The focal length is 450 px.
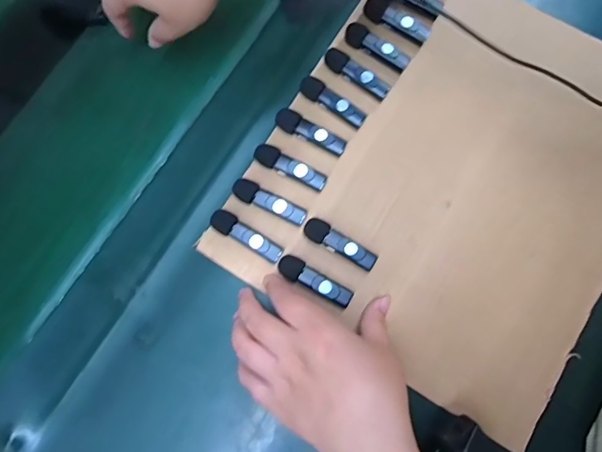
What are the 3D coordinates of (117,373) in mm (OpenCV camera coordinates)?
(-148, 119, 364)

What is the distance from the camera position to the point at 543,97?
1.231ft

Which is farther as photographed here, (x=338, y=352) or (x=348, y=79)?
(x=348, y=79)

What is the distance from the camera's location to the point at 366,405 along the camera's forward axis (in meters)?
0.28

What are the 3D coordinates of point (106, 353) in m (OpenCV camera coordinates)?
(-0.160, 0.105, 0.369)

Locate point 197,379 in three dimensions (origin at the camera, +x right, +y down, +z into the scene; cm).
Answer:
(-8.4, 12.4, 36.3)

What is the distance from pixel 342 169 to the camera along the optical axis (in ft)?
1.26

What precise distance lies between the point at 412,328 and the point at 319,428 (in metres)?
0.12

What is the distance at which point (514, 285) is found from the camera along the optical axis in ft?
1.20

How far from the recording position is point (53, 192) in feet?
1.36

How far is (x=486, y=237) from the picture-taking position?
0.38m

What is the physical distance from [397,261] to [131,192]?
24.4cm

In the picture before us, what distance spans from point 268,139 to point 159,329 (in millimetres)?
183

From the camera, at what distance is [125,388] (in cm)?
36.2

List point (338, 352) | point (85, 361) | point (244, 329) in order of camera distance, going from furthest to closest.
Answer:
point (85, 361)
point (244, 329)
point (338, 352)

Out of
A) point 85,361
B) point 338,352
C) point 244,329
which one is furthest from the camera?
point 85,361

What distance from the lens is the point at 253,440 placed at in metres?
0.35

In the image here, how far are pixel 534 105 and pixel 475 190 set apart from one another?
0.280 feet

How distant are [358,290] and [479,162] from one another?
15.1cm

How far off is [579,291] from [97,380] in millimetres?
394

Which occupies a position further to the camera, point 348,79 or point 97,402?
point 348,79

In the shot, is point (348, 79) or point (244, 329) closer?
point (244, 329)

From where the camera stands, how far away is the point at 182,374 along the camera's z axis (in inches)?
14.31
